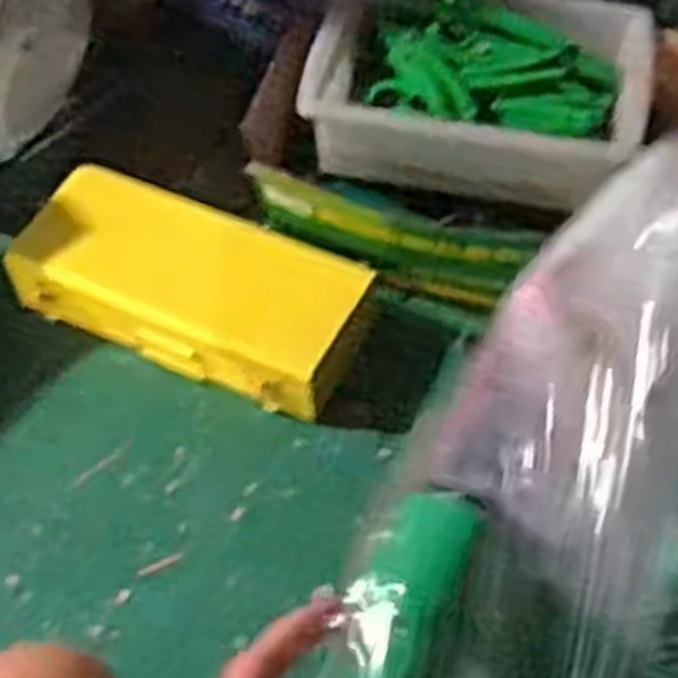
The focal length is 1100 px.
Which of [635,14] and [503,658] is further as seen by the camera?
[635,14]

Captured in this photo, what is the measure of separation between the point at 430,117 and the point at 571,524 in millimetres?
764

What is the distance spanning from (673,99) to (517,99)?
8.36 inches

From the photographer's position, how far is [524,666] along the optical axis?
1.252 ft

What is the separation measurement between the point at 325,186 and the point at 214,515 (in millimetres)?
345

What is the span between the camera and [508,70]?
112.4 centimetres

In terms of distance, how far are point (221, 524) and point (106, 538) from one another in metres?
0.111

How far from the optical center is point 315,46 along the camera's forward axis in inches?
44.50

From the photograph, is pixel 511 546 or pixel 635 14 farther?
pixel 635 14

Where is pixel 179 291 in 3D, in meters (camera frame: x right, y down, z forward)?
(-0.163, -0.047, 1.152)

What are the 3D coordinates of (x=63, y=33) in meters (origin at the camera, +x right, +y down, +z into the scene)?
(-0.308, -0.337, 1.292)

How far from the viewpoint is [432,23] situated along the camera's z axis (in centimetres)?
116.7

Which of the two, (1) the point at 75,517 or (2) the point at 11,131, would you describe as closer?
(1) the point at 75,517

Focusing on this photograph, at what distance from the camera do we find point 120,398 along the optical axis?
1130 mm

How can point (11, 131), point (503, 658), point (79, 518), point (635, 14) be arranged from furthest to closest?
point (11, 131) > point (635, 14) > point (79, 518) > point (503, 658)

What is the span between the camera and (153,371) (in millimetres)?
1139

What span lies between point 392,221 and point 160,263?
0.795 ft

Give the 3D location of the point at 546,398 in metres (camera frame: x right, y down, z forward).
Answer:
(0.076, 0.022, 0.403)

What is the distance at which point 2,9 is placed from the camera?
3.969 feet

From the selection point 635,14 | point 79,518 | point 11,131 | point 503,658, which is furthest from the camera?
point 11,131

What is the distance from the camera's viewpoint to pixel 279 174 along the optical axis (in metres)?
1.129

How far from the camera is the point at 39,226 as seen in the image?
3.866 ft

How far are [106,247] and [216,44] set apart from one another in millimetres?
524
